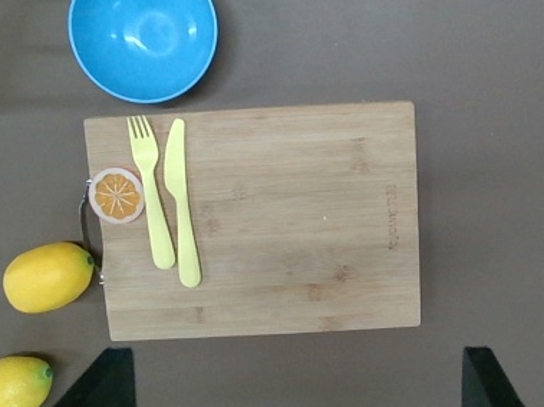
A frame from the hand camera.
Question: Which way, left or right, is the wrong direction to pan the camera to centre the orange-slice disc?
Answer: right

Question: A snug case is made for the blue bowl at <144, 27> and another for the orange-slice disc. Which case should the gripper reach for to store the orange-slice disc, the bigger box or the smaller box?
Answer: the smaller box

